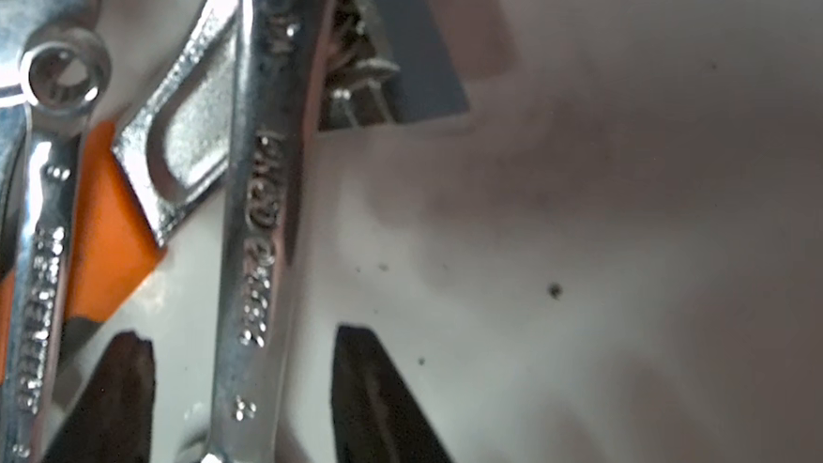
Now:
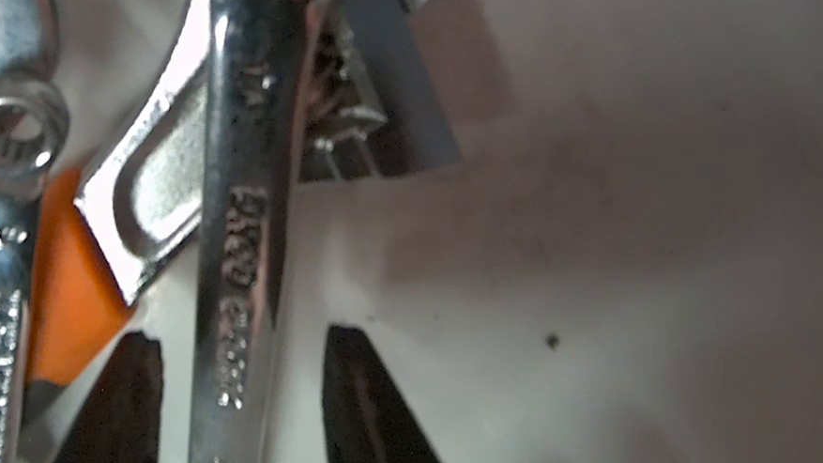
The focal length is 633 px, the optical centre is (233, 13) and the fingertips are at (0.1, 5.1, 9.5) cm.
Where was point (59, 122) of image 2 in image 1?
[103, 67]
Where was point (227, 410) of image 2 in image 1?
[250, 349]
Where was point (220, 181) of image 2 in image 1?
[247, 126]
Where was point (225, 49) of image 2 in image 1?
[253, 0]
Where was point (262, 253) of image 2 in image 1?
[283, 197]
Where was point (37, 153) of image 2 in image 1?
[83, 93]
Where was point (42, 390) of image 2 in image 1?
[79, 326]
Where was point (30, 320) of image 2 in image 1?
[70, 259]
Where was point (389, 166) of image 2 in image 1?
[402, 114]
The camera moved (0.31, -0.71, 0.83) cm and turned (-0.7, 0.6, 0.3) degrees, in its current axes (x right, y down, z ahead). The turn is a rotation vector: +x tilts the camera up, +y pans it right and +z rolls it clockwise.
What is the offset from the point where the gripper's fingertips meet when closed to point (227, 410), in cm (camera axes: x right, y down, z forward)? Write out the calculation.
Same point in image 1: (250, 349)
Lens distortion: small
Corrected for the turn = (250, 349) rotated by (0.7, -0.6, -0.3) degrees = (245, 339)
Parallax in y = 339 - 410 = -71 px
Pixels from centre = 339 - 13 = 326 px
Depth = (focal length * move down - pixels from centre * move ahead) / parallax = (633 * (-0.71) - 326 * 0.83) / (-71) = (-449.43 - 270.58) / (-71) = -720.01 / (-71) = 10.1 cm
Right of the camera ≈ -0.1 cm
Down from the camera ≈ 5.9 cm
From the fingertips = (right, down, depth) - fingertips = (-0.1, 5.9, 10.1) - (0.1, 5.1, 9.5) = (-0.2, 0.8, 0.6) cm
Would closing now pinch that exact spot? maybe
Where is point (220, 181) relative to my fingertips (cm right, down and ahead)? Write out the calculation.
Same point in image 1: (247, 126)
Lens distortion: small
Corrected for the turn = (247, 126) rotated by (0.7, -0.6, -0.3) degrees = (241, 118)
Parallax in y = 118 - 181 = -63 px
Pixels from centre = 118 - 13 = 105 px
Depth = (focal length * move down - pixels from centre * move ahead) / parallax = (633 * (-0.71) - 105 * 0.83) / (-63) = (-449.43 - 87.15) / (-63) = -536.58 / (-63) = 8.5 cm
Right of the camera ≈ -0.2 cm
Down from the camera ≈ 2.1 cm
From the fingertips = (right, down, depth) - fingertips = (-0.2, 2.1, 8.5) - (0.1, 5.1, 9.5) = (-0.3, -3.0, -1.0) cm
Would closing now pinch that exact spot? no
